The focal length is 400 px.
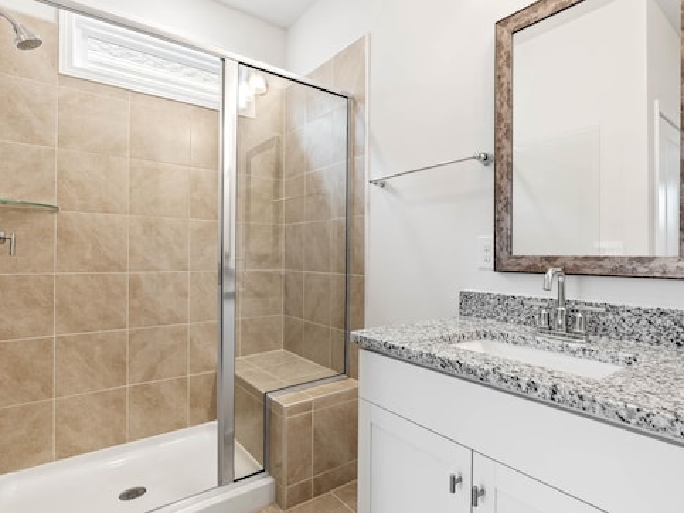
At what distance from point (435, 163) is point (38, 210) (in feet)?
5.92

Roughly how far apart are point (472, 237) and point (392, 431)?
749 millimetres

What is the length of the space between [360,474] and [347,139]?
1.54 meters

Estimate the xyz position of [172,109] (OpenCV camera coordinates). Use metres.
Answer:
(-0.92, -0.80, 2.26)

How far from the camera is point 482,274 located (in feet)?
4.62

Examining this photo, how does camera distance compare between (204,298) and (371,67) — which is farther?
(204,298)

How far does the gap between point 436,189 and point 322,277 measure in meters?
0.73

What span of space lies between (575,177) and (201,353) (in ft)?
6.80

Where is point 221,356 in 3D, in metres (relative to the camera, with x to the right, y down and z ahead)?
(-0.49, 0.42, 1.70)

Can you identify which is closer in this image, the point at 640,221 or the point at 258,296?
the point at 640,221

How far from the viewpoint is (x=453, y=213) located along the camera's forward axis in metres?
1.52

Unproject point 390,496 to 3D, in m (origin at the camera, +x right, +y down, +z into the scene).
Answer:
(0.13, 0.65, 1.07)

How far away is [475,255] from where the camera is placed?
4.69 ft

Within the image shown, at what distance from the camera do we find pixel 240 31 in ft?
8.18

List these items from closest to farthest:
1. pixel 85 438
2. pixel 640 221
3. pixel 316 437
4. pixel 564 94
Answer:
pixel 640 221 → pixel 564 94 → pixel 316 437 → pixel 85 438

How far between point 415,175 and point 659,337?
3.42 feet

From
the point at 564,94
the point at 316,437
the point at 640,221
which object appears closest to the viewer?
the point at 640,221

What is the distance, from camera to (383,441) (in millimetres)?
1095

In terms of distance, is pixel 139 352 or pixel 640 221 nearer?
pixel 640 221

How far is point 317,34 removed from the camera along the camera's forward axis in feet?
7.71

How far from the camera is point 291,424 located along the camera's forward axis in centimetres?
167

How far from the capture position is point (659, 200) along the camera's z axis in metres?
0.97

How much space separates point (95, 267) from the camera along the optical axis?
6.82 ft
